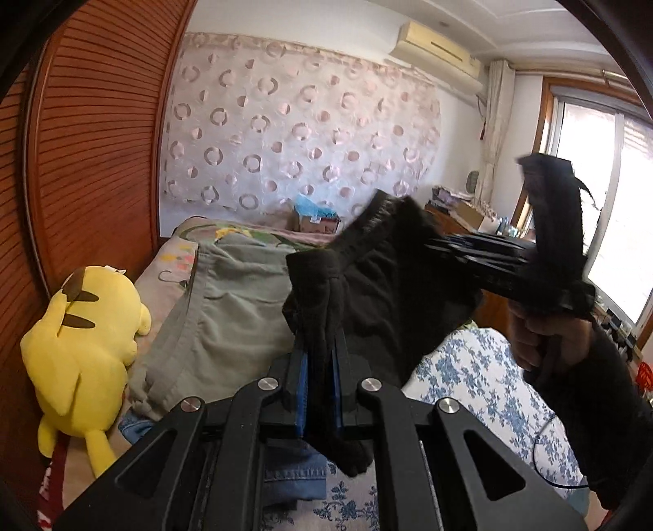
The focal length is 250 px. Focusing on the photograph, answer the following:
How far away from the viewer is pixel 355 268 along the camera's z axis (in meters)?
0.187

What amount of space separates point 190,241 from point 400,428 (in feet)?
3.834

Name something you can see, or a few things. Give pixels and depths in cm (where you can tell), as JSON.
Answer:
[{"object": "blue floral sheet", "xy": [482, 380], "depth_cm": 34.8}, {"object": "yellow plush toy", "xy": [82, 347]}]

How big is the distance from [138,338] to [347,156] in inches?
73.98

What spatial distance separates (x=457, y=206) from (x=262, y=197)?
63.45 inches

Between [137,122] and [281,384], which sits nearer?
[281,384]

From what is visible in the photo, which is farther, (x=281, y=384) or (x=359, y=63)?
(x=359, y=63)

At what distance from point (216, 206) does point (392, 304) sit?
200.5 centimetres

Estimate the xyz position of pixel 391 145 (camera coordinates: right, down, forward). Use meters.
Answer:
(0.584, -1.067, 1.839)

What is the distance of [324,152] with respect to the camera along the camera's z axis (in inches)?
71.59

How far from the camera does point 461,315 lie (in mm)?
169

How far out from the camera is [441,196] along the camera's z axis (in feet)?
6.667

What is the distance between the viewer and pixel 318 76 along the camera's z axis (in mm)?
1484

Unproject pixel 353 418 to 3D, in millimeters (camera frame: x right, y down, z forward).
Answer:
(10, 43, 66)

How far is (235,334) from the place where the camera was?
19.3 centimetres

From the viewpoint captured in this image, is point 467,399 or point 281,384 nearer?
point 281,384

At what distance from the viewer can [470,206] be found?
1.696 m

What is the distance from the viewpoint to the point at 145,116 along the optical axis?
0.639 m
